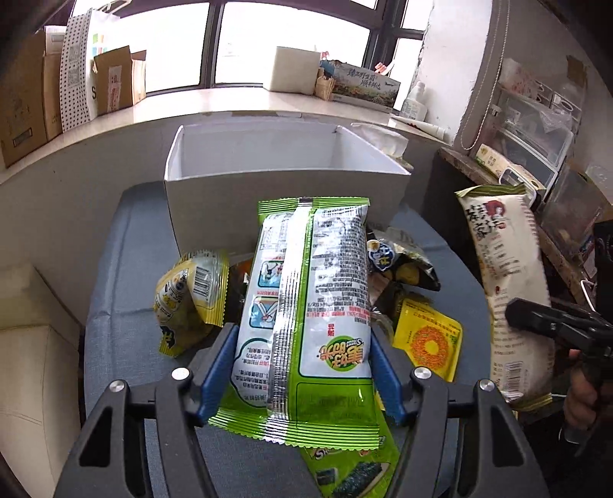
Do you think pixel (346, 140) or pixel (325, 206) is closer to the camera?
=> pixel (325, 206)
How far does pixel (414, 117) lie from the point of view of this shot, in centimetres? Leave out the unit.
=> 65.4
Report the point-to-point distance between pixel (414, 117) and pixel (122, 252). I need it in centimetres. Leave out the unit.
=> 92.2
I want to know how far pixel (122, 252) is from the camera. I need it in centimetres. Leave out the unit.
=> 25.5
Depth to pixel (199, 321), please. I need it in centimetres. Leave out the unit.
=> 18.6
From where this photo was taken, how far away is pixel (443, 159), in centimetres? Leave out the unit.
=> 63.3
